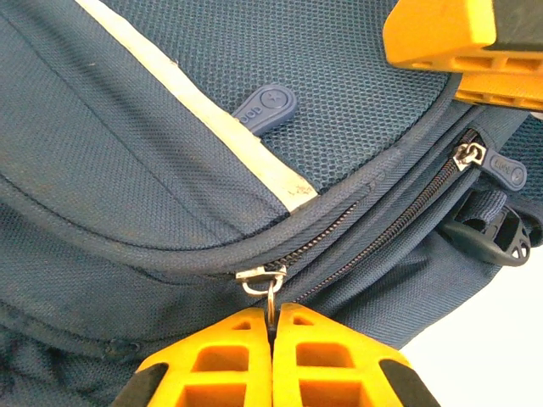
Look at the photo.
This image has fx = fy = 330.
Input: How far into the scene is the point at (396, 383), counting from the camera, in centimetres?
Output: 5.6
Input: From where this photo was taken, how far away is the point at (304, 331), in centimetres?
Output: 7.5
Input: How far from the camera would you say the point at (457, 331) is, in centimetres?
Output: 17.4
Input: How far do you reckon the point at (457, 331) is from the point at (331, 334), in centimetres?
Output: 13.8
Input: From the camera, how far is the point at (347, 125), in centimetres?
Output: 9.3
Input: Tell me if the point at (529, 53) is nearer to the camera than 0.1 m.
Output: Yep.
